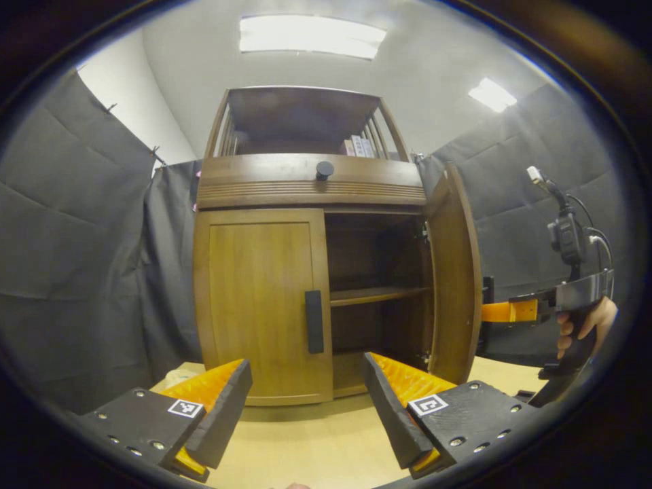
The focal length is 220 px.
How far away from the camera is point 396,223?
72.2 cm

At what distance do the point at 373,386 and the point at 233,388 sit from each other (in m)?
0.079

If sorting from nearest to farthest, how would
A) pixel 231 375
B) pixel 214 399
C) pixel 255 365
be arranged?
pixel 214 399 → pixel 231 375 → pixel 255 365

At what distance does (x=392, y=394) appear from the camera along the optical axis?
0.078 m

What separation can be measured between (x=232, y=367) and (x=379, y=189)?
51.7 cm

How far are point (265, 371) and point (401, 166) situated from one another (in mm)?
664

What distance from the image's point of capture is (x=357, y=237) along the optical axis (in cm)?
84.3

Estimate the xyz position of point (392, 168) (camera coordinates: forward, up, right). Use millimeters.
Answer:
(541, 231, 184)

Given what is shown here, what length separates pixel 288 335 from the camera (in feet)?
1.311

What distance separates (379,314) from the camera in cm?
85.6

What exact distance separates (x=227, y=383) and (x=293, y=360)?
360 millimetres

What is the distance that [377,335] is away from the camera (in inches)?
32.81

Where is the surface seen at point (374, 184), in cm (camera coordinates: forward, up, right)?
(51.9, 17.0, 12.5)

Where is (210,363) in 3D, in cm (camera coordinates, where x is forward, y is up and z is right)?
(34.5, -28.8, -23.5)

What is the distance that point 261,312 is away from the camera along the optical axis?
1.291 feet

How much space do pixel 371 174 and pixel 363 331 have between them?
2.228 ft

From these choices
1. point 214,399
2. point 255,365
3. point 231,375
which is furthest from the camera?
point 255,365

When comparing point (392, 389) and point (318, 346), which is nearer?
point (392, 389)

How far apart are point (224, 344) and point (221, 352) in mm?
24

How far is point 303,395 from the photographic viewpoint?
0.381 m

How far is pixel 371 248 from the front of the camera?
85.6cm

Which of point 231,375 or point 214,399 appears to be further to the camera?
point 231,375

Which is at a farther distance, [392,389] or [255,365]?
[255,365]
